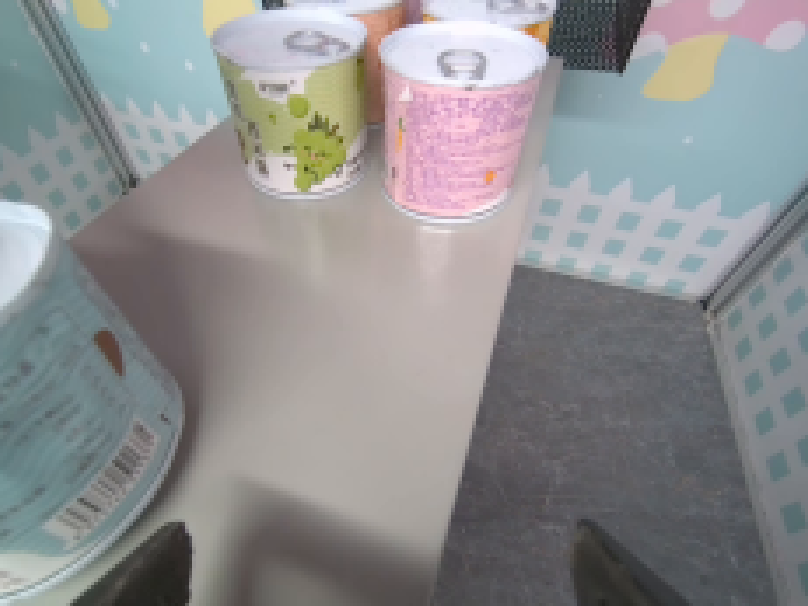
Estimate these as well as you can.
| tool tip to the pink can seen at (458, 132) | 15cm |
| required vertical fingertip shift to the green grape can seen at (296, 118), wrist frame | 9cm up |
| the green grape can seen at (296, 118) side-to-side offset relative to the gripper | 4cm to the left |
